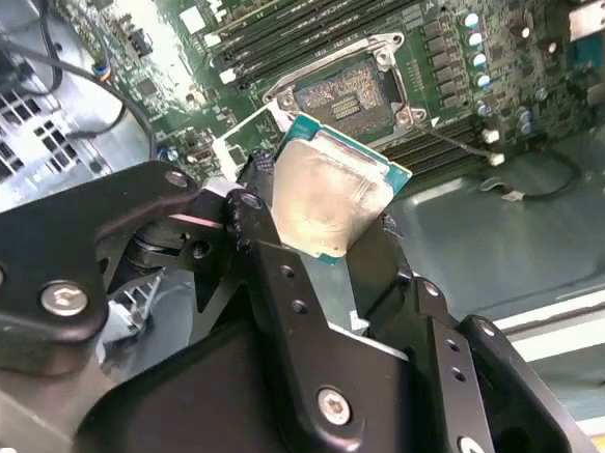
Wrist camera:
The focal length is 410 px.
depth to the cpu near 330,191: 14 cm.
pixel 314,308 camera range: 8 cm.
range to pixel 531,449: 9 cm.
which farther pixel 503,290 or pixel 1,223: Pixel 503,290.
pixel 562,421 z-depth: 9 cm.
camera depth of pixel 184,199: 10 cm.
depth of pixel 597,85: 27 cm.
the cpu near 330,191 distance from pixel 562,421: 9 cm.
